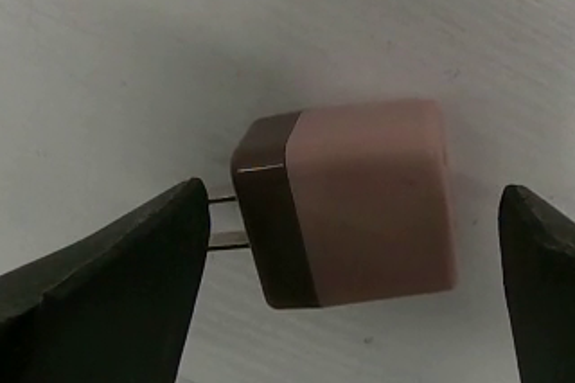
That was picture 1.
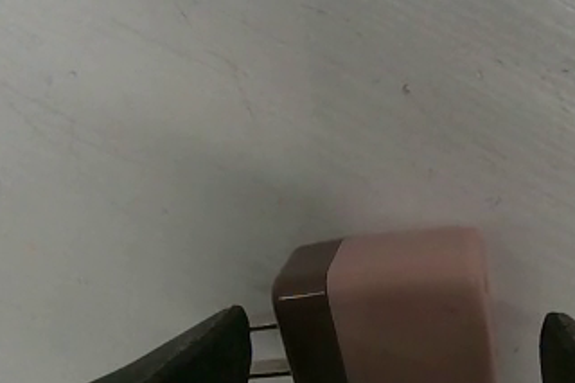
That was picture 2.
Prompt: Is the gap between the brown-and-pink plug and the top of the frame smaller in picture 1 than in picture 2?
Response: Yes

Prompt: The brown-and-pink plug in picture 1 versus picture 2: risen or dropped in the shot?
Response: Risen

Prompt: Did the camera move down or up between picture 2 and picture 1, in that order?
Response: Down

